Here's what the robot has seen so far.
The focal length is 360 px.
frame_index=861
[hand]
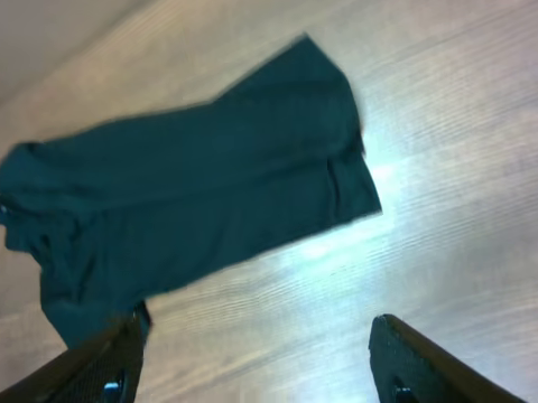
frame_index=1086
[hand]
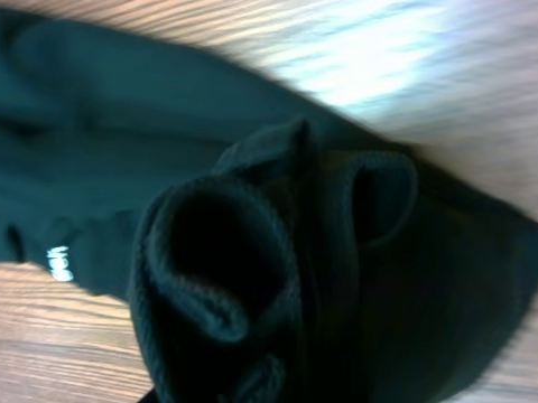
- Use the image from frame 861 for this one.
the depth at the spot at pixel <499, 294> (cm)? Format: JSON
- {"value_cm": 38.6}
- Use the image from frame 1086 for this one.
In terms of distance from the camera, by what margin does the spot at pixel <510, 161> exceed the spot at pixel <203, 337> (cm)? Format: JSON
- {"value_cm": 8.9}
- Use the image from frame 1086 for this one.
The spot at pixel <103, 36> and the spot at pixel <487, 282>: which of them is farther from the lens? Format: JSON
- {"value": "spot at pixel <103, 36>"}
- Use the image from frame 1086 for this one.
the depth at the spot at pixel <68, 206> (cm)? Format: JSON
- {"value_cm": 22.1}
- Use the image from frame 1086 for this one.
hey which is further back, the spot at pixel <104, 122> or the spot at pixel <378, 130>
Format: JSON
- {"value": "spot at pixel <104, 122>"}
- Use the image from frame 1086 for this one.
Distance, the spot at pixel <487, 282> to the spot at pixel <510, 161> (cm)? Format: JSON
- {"value_cm": 5.6}
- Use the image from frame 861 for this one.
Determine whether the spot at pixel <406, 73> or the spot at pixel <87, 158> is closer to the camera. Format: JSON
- {"value": "spot at pixel <406, 73>"}
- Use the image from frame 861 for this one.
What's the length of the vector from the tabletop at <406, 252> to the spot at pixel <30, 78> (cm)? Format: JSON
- {"value_cm": 66.8}
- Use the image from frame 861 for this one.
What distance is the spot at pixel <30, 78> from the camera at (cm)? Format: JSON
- {"value_cm": 61.9}
